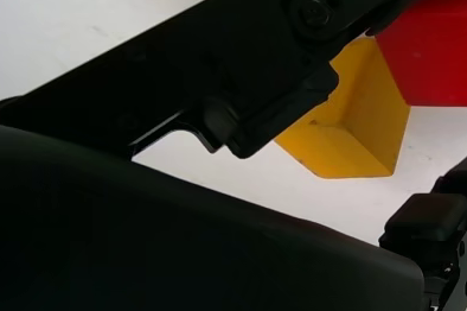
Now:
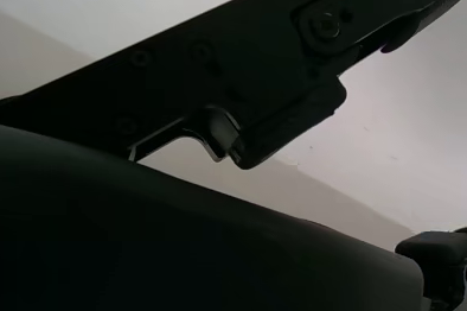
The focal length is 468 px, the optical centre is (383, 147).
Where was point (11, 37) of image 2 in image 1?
out of view
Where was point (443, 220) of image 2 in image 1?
hidden
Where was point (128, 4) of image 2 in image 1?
out of view
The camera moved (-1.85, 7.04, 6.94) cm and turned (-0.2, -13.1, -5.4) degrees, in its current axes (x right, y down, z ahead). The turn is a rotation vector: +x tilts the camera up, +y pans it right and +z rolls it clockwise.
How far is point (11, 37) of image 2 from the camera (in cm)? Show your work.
Same point in image 1: out of view, so can't triangulate
Estimated depth ~ 65.4 cm
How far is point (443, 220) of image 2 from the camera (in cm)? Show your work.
Same point in image 1: hidden, so can't triangulate
Estimated depth ~ 59.7 cm
